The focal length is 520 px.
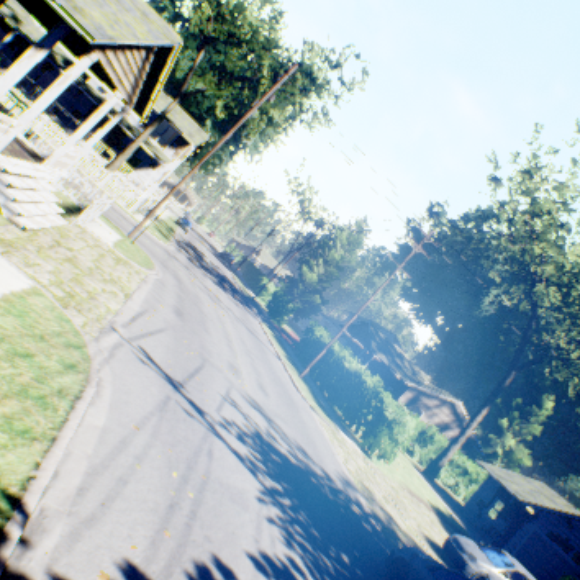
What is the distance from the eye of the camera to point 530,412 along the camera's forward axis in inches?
2498

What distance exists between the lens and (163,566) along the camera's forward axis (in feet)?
21.2

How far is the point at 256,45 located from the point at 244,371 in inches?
1122

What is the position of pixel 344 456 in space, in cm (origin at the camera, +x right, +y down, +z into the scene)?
(229, 665, 2064)

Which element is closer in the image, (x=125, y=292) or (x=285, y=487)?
(x=285, y=487)

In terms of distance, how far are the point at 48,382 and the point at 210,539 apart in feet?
10.7

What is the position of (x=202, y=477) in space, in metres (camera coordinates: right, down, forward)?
(-1.45, 3.28, 9.40)

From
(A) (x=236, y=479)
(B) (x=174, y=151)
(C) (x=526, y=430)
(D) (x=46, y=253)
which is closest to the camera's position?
(A) (x=236, y=479)

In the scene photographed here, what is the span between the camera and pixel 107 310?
1384 cm

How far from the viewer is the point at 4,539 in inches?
197

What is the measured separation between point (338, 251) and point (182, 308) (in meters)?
53.4

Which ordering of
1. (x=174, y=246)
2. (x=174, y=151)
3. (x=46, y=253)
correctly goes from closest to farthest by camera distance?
(x=46, y=253)
(x=174, y=246)
(x=174, y=151)

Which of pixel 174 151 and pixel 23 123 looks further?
pixel 174 151

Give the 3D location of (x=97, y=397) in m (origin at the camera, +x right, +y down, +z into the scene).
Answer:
(-3.09, 1.79, 9.22)

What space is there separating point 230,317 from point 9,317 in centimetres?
2244

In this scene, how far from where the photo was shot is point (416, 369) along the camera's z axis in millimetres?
53174

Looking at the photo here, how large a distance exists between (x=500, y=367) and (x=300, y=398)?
48481 mm

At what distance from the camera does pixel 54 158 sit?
18530 mm

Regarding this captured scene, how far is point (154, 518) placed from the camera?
23.7ft

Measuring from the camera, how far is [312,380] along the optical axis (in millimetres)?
34530

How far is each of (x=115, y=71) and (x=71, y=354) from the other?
9571 mm

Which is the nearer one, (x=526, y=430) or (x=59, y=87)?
(x=59, y=87)

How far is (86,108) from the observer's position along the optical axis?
54173 millimetres
